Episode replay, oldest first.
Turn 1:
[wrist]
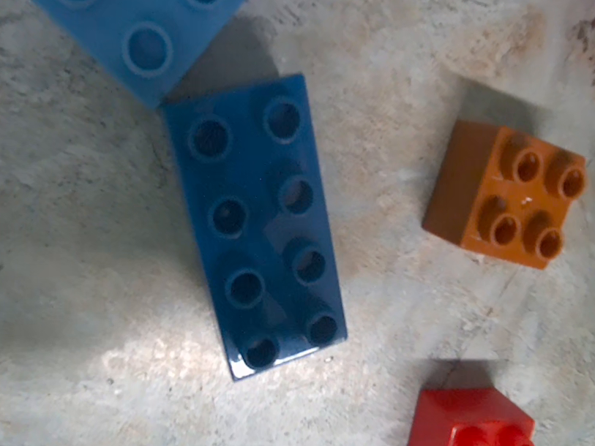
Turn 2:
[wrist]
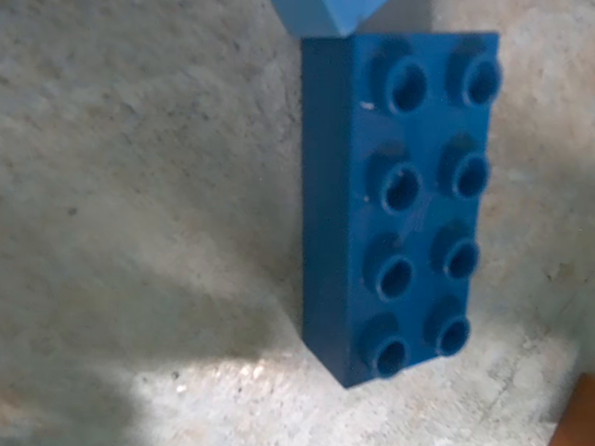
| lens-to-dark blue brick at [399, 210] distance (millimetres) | 88 |
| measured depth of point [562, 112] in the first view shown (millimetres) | 160 |
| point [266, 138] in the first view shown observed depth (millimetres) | 108 |
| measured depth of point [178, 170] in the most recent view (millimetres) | 90 |
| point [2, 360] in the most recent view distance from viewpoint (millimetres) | 85 |
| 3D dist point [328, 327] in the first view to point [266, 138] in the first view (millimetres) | 47 |
